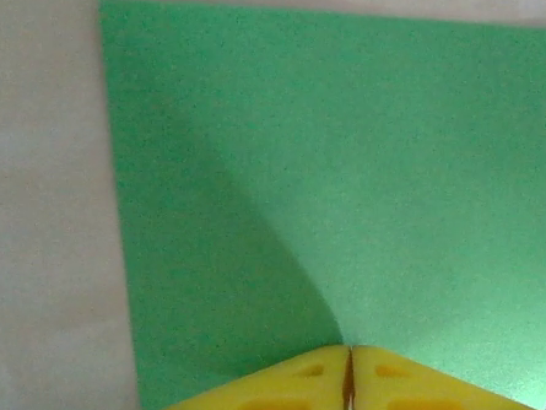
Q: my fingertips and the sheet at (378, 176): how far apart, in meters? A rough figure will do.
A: 0.04 m.
